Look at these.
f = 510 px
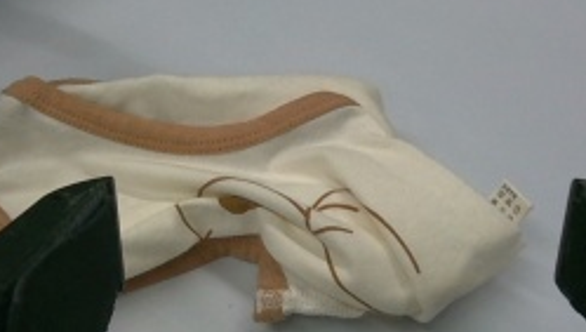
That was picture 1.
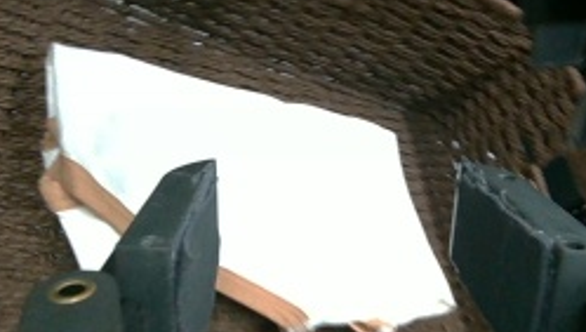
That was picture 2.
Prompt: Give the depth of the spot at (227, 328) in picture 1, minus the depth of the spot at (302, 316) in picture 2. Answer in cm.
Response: -6

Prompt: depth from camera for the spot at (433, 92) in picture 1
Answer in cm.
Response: 26

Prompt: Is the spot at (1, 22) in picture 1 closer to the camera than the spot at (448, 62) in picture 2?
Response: Yes.

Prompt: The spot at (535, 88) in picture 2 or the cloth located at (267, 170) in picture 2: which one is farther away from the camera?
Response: spot at (535, 88) in picture 2

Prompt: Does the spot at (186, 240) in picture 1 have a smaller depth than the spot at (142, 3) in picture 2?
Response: Yes.

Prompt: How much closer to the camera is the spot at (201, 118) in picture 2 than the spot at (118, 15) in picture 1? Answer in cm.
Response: 4

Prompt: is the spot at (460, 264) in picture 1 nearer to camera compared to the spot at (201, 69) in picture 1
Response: Yes.

